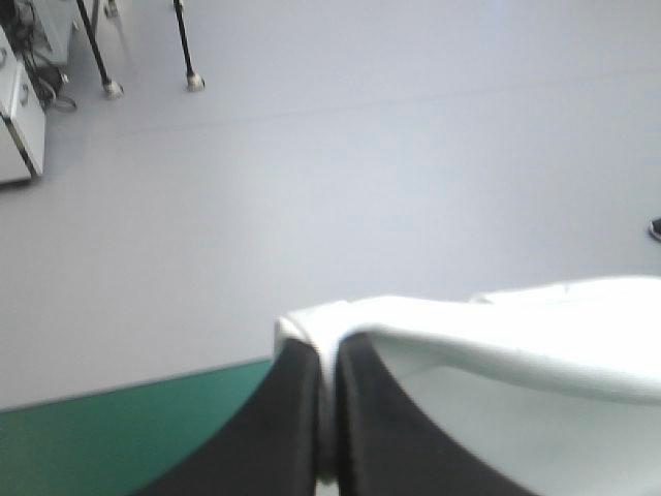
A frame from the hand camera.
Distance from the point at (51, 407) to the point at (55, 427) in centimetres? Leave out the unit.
1.9
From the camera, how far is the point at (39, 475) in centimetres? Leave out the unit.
38.9
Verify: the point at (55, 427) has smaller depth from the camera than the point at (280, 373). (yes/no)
No.
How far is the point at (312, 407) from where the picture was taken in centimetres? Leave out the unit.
8.5
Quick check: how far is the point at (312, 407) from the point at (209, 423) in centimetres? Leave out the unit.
37.4
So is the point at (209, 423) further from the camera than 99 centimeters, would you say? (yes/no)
No.
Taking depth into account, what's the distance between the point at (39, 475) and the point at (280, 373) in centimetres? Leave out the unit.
39.8
